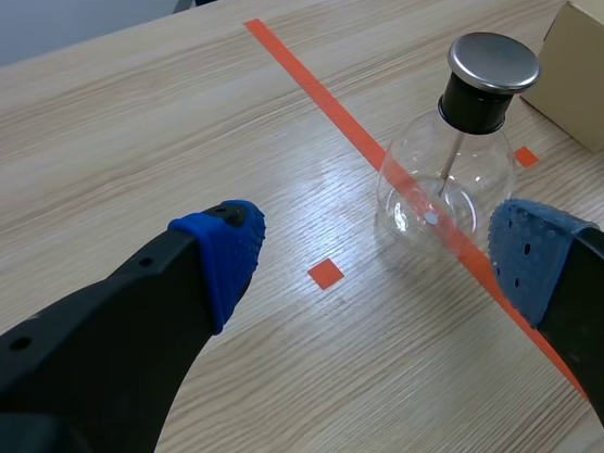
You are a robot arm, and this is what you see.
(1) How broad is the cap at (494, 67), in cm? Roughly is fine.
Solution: 6 centimeters.
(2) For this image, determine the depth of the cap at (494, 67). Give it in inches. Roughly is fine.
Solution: 9 inches.
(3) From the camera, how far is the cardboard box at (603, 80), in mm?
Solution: 356 millimeters.
